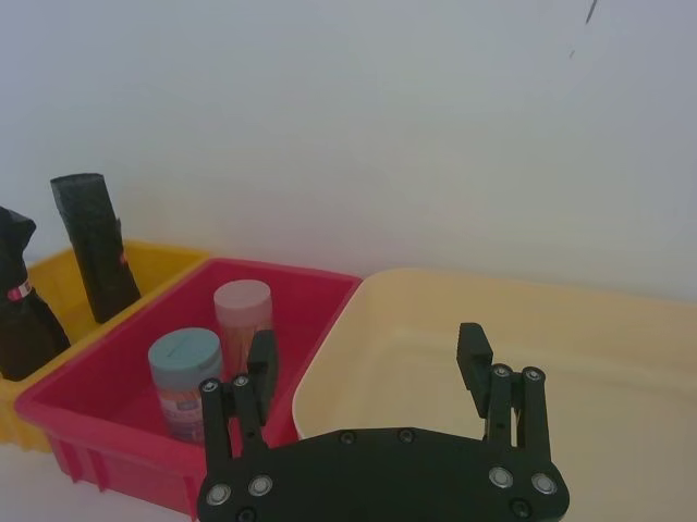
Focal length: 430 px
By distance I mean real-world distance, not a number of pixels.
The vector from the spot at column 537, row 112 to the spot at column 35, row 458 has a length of 49.8cm.
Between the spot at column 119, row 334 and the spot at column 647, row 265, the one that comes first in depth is the spot at column 119, row 334.
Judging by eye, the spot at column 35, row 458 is 32.0cm from the camera.
